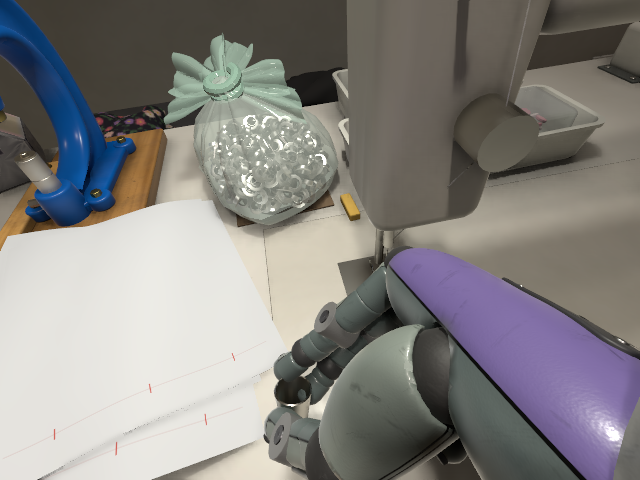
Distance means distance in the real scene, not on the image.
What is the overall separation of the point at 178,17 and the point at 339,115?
2.355ft

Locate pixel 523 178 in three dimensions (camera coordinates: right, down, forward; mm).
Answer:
(213, -64, 345)

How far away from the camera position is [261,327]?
0.249 meters

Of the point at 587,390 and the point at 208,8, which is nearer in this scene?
the point at 587,390

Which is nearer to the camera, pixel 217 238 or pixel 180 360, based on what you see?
pixel 180 360

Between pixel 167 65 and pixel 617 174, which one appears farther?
pixel 167 65

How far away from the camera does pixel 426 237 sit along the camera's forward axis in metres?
0.299

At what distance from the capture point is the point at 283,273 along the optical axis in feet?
0.931

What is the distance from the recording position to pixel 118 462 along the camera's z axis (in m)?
0.181

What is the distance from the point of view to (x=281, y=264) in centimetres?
29.1

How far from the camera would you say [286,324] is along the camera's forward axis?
25.0 cm

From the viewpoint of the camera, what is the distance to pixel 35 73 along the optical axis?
0.315 metres

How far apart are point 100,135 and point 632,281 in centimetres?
53.9

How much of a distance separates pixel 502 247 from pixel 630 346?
242mm

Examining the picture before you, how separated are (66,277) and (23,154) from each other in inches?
4.42

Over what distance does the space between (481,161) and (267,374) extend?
18.4 cm

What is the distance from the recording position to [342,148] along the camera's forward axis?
1.353ft

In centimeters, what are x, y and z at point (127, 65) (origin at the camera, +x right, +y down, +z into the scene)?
(-55.0, -49.9, 94.3)

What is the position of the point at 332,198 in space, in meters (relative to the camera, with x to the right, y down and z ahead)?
(0.013, -0.044, 0.347)

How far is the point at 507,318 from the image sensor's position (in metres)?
0.068

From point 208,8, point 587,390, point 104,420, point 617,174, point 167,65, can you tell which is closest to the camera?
point 587,390

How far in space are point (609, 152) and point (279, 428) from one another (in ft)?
1.457

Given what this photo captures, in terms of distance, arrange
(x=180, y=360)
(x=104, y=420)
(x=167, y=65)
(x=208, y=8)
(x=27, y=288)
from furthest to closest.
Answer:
(x=167, y=65)
(x=208, y=8)
(x=27, y=288)
(x=180, y=360)
(x=104, y=420)
